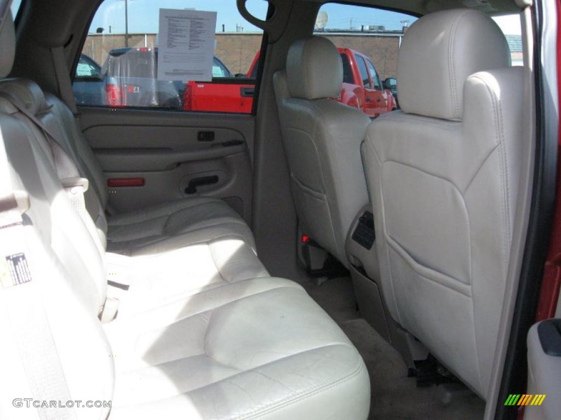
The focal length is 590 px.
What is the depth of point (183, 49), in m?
2.69
